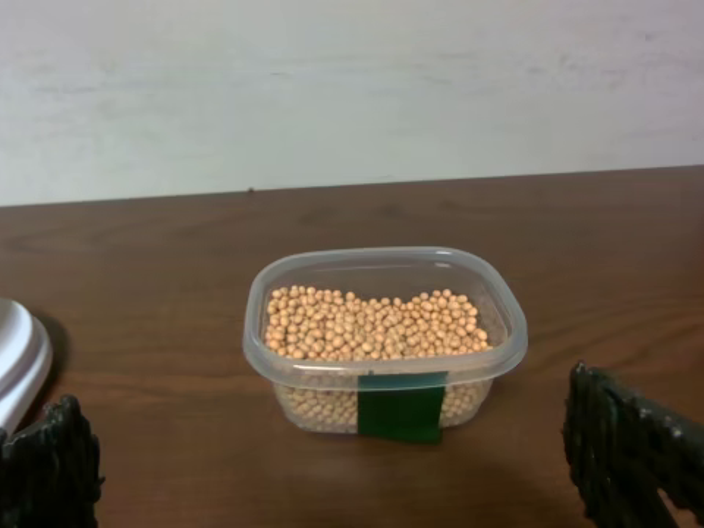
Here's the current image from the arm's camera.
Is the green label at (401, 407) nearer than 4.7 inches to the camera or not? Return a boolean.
False
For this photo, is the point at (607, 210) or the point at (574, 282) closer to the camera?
The point at (574, 282)
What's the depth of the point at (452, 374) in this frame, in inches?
About 10 inches
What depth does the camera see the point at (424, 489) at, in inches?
About 10 inches
